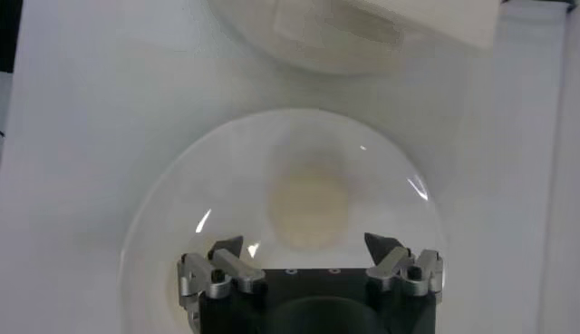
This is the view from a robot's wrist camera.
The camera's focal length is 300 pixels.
Is it the spot at pixel (305, 54) or the spot at pixel (237, 307) that's farther from the camera?
a: the spot at pixel (305, 54)
b: the spot at pixel (237, 307)
Answer: a
Estimate the camera's range to the baozi at (308, 208).
a: 295 mm
b: 532 mm
Answer: a
distance from camera to the spot at pixel (213, 312)?
a: 38 mm
b: 71 mm
c: 20 mm
d: 134 mm
Answer: d
How far is the spot at pixel (213, 312) to the baozi at (308, 208)?
a: 367 mm
b: 171 mm
Answer: b
How far into the scene is the spot at pixel (187, 106), counting from the camera?
a: 447 mm
b: 737 mm
c: 1214 mm
d: 271 mm
Answer: d
depth of the spot at pixel (298, 25)
a: 295 mm
b: 1215 mm
c: 599 mm
Answer: a
Let me know the depth of the spot at pixel (350, 77).
a: 640 mm
b: 310 mm
c: 2726 mm
d: 1321 mm
Answer: b
Can you tell how far the spot at pixel (547, 53) is from the camera?
a: 225 mm
b: 372 mm
Answer: b
